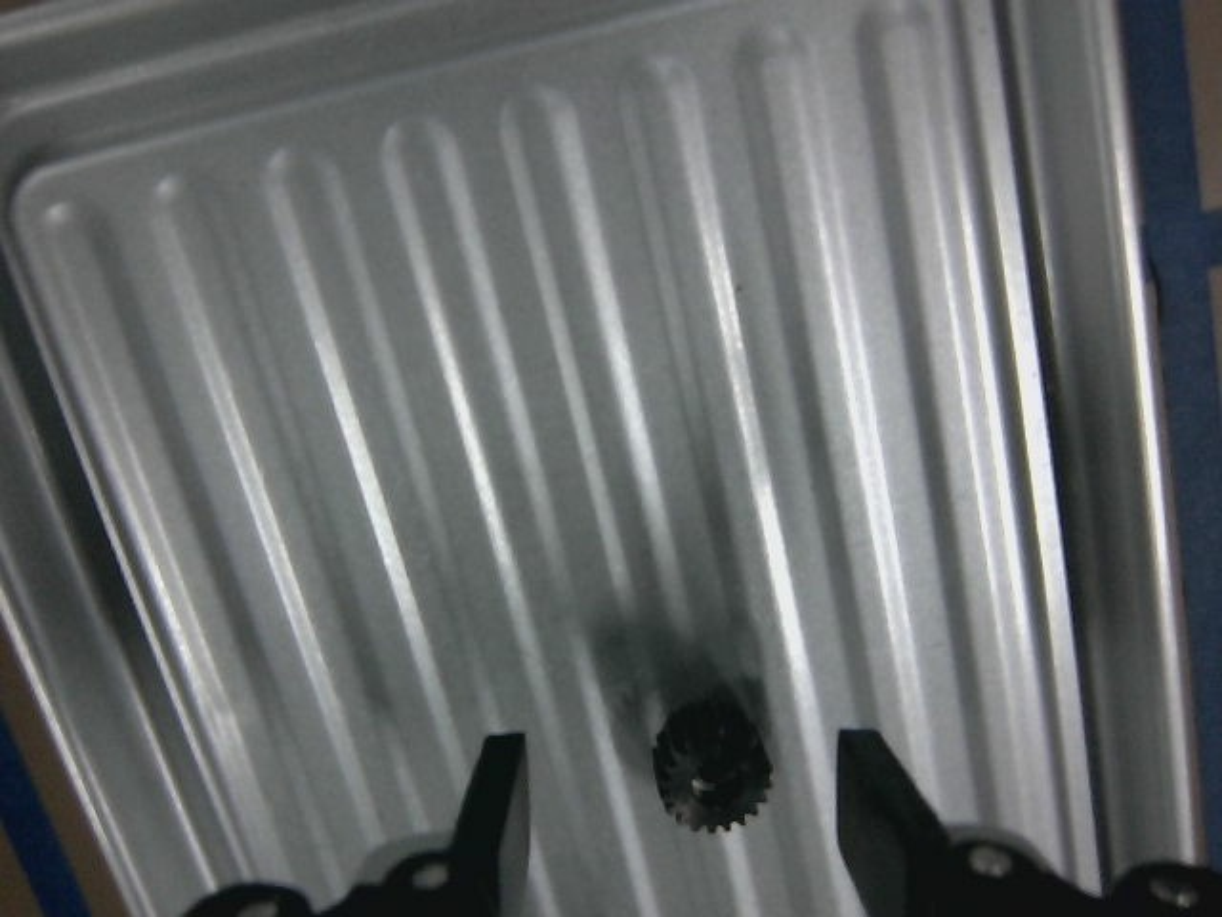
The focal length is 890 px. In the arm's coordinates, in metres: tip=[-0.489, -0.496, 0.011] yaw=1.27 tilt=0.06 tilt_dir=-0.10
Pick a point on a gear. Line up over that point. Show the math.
Gear: pixel (711, 759)
Going straight down, the gripper lands at: (678, 768)
Gap right in the picture ≈ 0.007 m
Gap up in the picture ≈ 0.001 m
Picture right, in the arm's axes = (cos(yaw), sin(yaw)) = (cos(1.27), sin(1.27)) = (0.296, 0.955)
Picture up, in the arm's axes = (-sin(yaw), cos(yaw)) = (-0.955, 0.296)
Move = gap right × picture right + gap up × picture up = 0.007 × (0.296, 0.955) + 0.001 × (-0.955, 0.296) = (0.001, 0.007) m
Target = tip + move = (-0.489, -0.496) + (0.001, 0.007) = (-0.488, -0.489) m
Length of the move = √(0.001² + 0.007²) = 0.007 m
Lined up before moving (within 0.02 m)? 0.007 < 0.02, so yes
